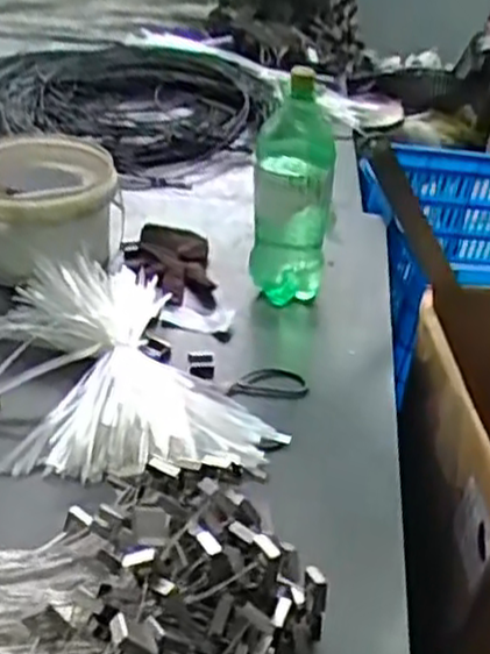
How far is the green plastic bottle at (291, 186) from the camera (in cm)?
119.3
